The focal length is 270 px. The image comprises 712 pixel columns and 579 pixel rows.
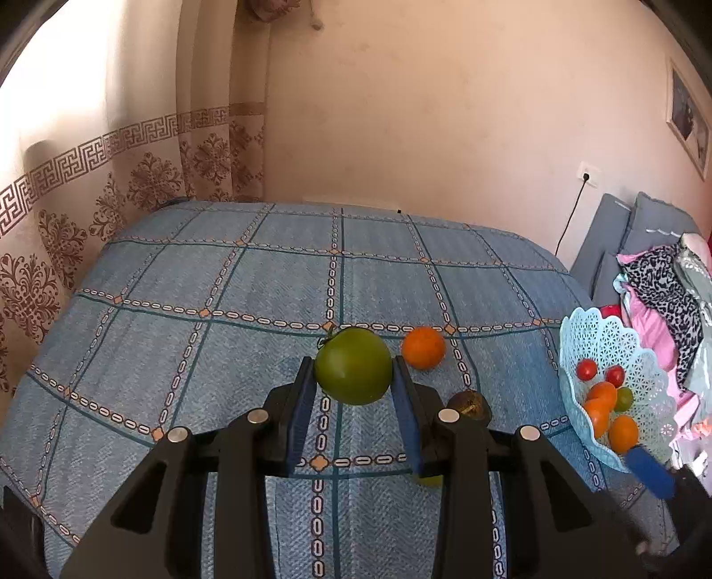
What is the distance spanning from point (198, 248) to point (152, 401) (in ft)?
0.730

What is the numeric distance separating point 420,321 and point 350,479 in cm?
17.4

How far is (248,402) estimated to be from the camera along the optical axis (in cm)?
19.1

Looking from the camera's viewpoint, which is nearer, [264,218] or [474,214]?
[264,218]

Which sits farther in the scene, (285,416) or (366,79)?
(366,79)

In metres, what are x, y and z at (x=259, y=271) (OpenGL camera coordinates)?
(-0.110, 0.028, -0.307)

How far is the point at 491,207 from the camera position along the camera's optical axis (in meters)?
1.089

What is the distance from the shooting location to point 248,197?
3.376 feet

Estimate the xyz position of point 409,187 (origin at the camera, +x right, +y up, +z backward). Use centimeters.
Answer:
(23.4, 44.6, -105.9)

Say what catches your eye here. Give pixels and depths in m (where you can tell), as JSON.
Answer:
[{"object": "wall socket", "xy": [588, 176]}, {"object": "large green fruit", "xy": [353, 365], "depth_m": 0.108}, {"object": "patterned curtain", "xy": [89, 201]}, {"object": "cloth-covered table", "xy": [223, 276], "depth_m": 0.289}]

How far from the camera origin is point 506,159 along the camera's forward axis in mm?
937

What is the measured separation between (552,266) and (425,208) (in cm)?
77.9

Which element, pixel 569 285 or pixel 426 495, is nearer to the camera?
pixel 426 495

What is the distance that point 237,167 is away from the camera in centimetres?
92.0

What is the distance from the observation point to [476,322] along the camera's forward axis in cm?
28.9

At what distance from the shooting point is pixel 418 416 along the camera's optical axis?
0.079m

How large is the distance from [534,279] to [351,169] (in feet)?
2.837

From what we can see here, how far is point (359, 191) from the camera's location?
108.0 cm
